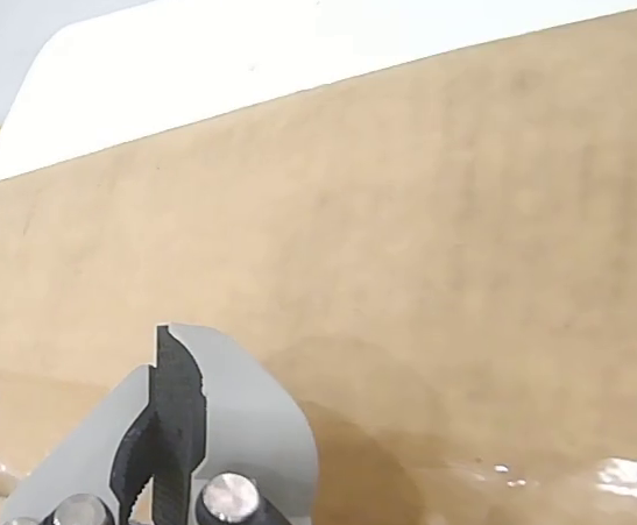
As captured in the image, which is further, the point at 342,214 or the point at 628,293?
the point at 342,214

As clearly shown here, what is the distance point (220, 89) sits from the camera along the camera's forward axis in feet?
1.569

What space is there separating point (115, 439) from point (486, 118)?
0.336 feet

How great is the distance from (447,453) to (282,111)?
102 millimetres

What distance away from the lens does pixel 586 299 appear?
4.35 inches

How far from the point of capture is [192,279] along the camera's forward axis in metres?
0.155

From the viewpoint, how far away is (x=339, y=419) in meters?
0.121

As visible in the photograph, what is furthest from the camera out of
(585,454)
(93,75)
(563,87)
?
(93,75)

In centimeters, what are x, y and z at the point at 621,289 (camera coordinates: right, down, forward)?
(5.1, 0.5, 10.9)

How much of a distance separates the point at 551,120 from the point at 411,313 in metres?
0.046

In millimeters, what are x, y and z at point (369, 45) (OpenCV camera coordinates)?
(31, -147, 428)

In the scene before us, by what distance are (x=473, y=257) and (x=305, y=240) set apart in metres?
0.040

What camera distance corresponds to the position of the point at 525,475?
0.101m

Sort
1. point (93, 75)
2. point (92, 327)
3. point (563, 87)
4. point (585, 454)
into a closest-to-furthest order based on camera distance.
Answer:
point (585, 454) < point (563, 87) < point (92, 327) < point (93, 75)

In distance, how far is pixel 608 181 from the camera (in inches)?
4.65

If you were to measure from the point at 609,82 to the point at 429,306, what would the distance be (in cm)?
5.3

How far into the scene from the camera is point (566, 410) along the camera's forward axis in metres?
0.104

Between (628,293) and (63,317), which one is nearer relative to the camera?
(628,293)

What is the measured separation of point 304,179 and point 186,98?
38.0 cm

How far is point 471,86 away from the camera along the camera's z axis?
14.0cm

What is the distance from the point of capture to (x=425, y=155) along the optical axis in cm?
13.8

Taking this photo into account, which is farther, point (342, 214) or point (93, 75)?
point (93, 75)

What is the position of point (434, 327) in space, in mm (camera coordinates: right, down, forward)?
(23, 13, 121)
